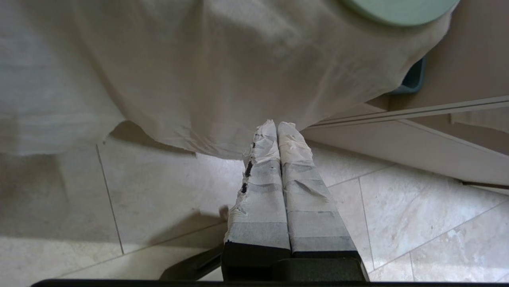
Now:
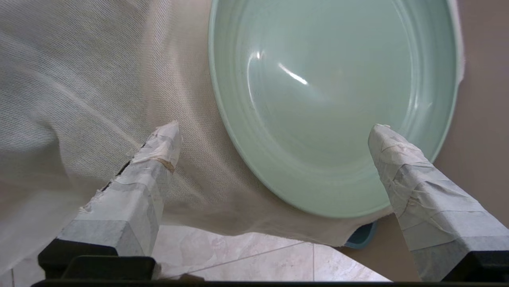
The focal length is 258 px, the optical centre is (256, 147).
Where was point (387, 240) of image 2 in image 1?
[435, 77]
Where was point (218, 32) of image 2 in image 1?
out of view
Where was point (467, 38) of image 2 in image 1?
out of view
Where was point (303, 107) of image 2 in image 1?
out of view
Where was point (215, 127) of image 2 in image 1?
out of view
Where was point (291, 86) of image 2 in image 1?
out of view
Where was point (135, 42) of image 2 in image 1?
out of view
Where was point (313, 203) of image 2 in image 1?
[378, 12]
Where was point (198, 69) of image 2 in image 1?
out of view
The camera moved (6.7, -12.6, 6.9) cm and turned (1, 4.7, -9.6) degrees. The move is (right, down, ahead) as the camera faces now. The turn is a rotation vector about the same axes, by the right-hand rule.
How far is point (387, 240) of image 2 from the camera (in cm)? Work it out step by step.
Match in image 1: (435, 77)
Lens distortion: small
Without the rotation = (435, 77) rotated by (-1, -4.7, 9.6) degrees = (413, 113)
Shift in y = 113 - 240 = -127 px
Pixels from centre = 113 - 147 = -34 px
Depth = (focal length * move down - pixels from centre * move ahead) / shift = (258 * (-12.6) - (-34) * 6.9) / (-127) = (-3250.8 - (-234.6)) / (-127) = -3016.2 / (-127) = 23.7 cm
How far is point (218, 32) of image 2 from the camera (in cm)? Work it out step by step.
Match in image 1: out of view, so can't triangulate
Depth by eye ≈ 12.2 cm
